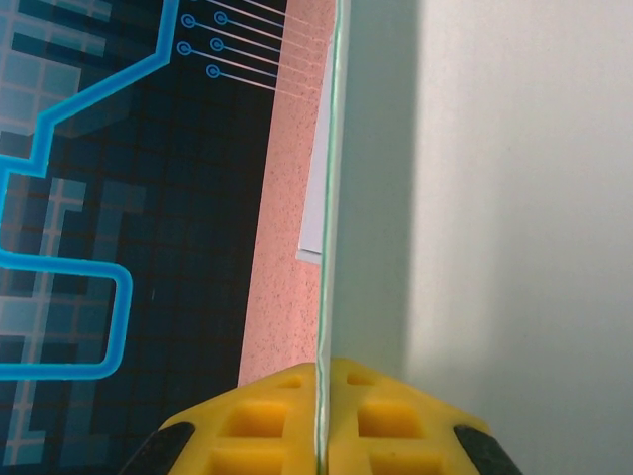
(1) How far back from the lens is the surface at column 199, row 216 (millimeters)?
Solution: 494mm
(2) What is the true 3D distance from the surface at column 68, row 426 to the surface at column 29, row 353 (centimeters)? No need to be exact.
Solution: 9cm
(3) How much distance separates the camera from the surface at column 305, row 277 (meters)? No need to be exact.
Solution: 0.35m
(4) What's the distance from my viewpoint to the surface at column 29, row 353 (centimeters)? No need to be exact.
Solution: 42cm
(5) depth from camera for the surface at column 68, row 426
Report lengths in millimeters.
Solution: 432mm
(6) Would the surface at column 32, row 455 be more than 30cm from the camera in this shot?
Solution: Yes
